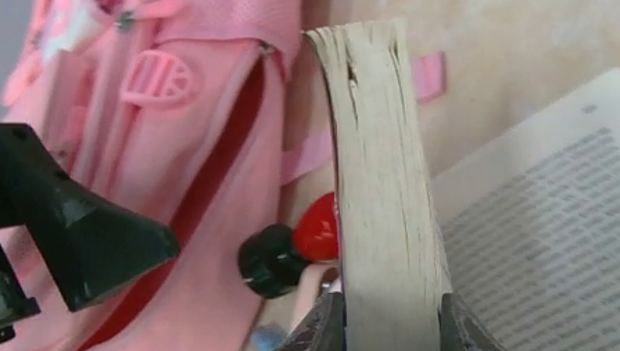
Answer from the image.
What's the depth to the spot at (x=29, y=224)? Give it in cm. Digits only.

30.9

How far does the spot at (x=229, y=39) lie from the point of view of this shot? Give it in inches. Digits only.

14.9

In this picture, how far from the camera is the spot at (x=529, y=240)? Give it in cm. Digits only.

24.9

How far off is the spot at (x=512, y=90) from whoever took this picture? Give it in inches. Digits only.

11.0

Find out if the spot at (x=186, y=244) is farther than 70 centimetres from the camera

no

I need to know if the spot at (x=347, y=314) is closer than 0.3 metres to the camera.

yes

